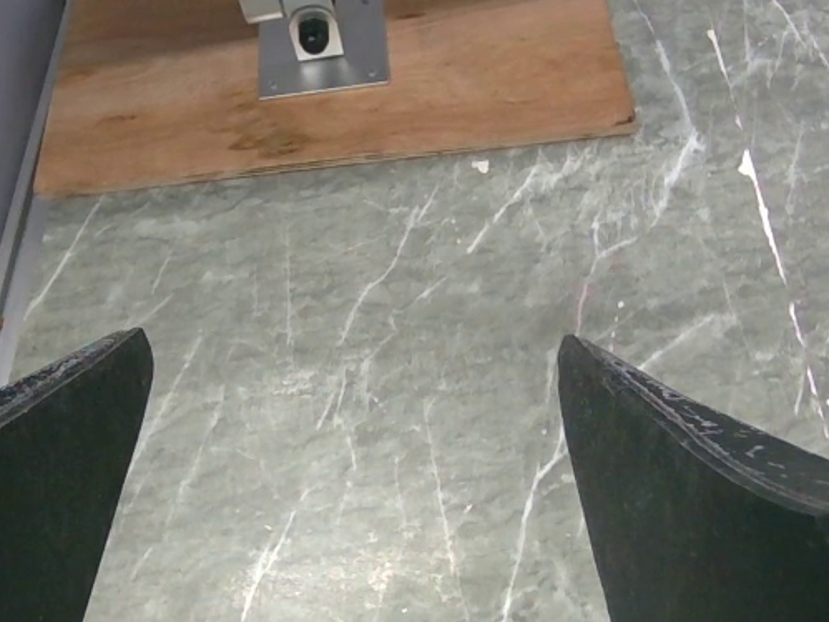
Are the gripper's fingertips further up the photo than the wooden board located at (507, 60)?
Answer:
No
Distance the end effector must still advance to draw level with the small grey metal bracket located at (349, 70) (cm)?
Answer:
~37.6 cm
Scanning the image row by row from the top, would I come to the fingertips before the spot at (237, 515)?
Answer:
Yes
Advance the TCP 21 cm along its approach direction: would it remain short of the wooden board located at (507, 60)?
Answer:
Yes
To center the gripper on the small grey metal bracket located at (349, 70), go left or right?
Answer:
Left
